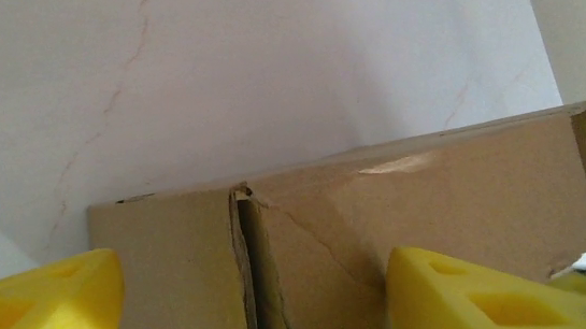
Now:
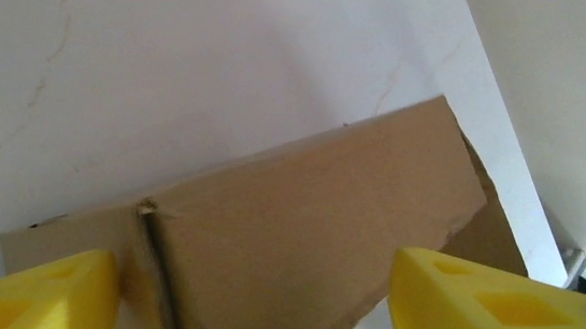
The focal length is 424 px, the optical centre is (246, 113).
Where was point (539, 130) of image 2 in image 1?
out of view
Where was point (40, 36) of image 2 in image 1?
[119, 38]
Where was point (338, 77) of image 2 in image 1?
[407, 95]
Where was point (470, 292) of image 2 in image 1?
on the gripper
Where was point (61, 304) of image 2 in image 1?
on the gripper
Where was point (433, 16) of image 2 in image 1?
[503, 34]
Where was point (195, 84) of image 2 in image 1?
[267, 95]
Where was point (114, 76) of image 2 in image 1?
[189, 84]
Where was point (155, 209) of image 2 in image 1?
moved
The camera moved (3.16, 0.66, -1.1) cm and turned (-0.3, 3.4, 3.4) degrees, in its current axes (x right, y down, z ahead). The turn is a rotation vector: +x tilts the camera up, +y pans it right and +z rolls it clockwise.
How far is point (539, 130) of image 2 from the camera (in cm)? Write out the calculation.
Same point in image 1: out of view, so can't triangulate
Depth: about 57.1 cm
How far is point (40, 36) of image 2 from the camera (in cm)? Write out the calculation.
Same point in image 1: (119, 38)
Lens distortion: small
With the camera's turn undone = (119, 38) rotated by (0.3, -3.4, -3.4) degrees = (87, 43)
Parallax in x = 87 - 40 = 47 px
Pixels from centre = 87 - 246 = -159 px
Depth = (focal length * move right - pixels from centre * move ahead) / parallax = (424 * 3.16 - (-159) * (-1.1)) / 47 = (1339.84 - 174.9) / 47 = 1164.94 / 47 = 24.8 cm
